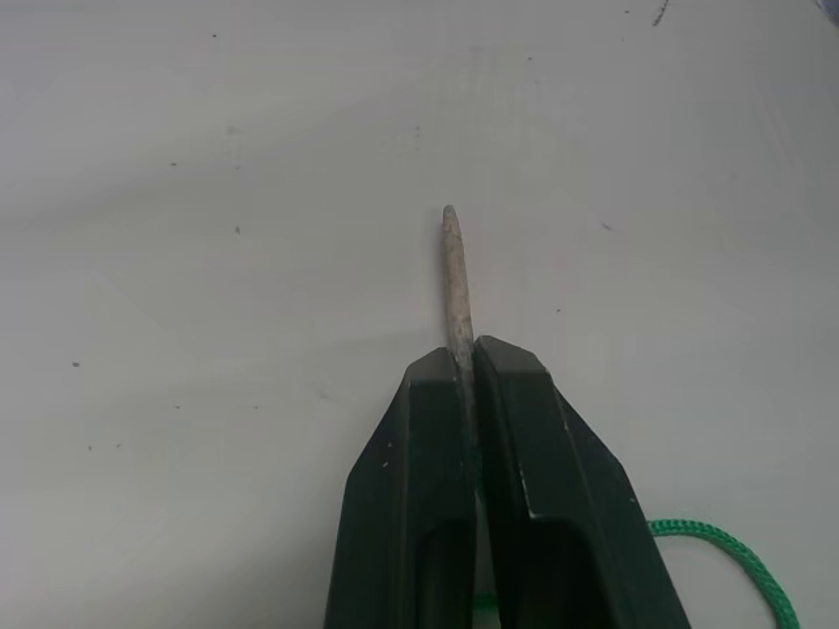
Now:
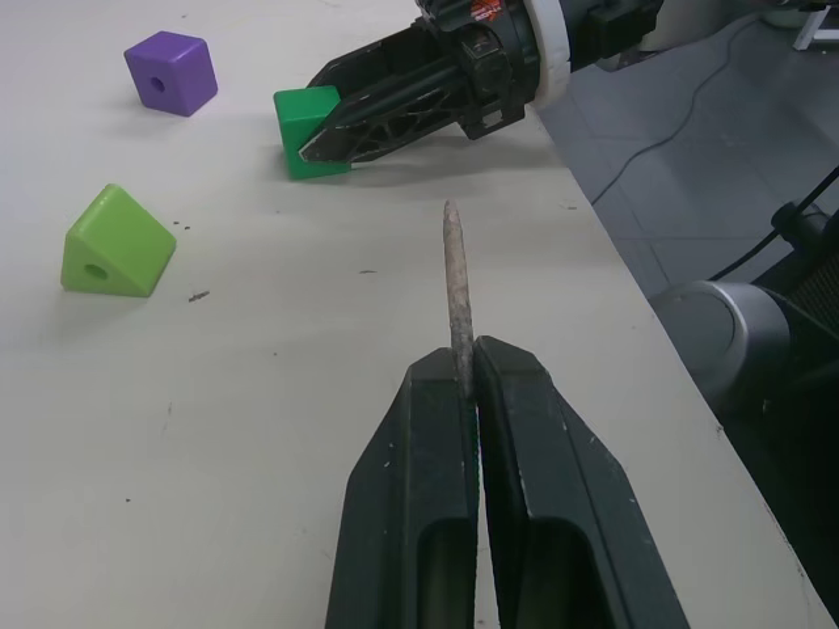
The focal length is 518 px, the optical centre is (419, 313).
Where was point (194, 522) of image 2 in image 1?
[257, 57]
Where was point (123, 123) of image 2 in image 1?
out of view
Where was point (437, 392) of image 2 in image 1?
on the gripper
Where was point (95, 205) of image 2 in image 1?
out of view
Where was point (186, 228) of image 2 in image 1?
out of view
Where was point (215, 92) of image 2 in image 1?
out of view
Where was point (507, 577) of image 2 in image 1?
on the gripper
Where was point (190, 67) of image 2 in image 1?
out of view
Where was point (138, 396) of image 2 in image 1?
out of view
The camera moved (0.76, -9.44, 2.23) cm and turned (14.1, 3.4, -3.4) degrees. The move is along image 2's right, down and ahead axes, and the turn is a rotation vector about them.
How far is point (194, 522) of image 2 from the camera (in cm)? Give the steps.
Same point in image 1: (257, 57)
Lens distortion: small
Without the rotation = (257, 57) rotated by (-14.1, -3.4, 3.4) degrees = (249, 189)
Parallax in y = 189 - 522 = -333 px
Pixels from centre = 189 - 313 = -124 px
Depth = (focal length * move down - pixels from centre * move ahead) / parallax = (518 * (-9.44) - (-124) * 2.23) / (-333) = (-4889.92 - (-276.52)) / (-333) = -4613.4 / (-333) = 13.9 cm
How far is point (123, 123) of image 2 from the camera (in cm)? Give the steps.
Same point in image 1: out of view, so can't triangulate
Depth ~ 25.8 cm
